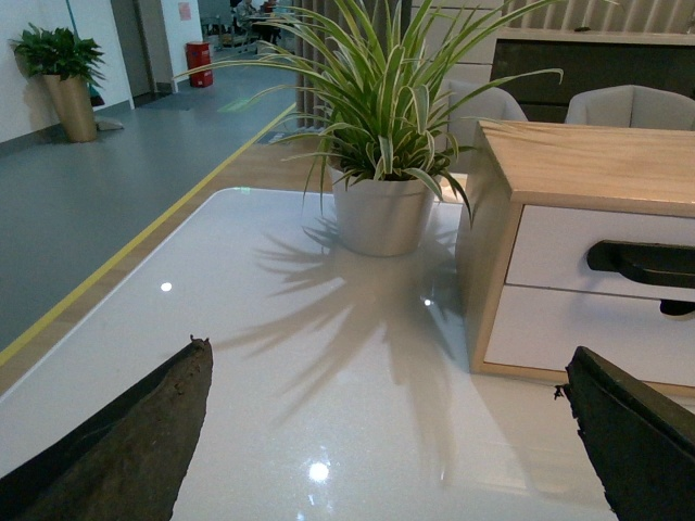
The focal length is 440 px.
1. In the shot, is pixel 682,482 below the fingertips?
Yes.
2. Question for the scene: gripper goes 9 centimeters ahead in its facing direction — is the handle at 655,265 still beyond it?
Yes.
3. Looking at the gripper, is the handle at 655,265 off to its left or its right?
Right.
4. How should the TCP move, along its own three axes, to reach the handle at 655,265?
23.8 centimeters right; 10.1 centimeters down; 22.0 centimeters forward.
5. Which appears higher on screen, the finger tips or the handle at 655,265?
The handle at 655,265.
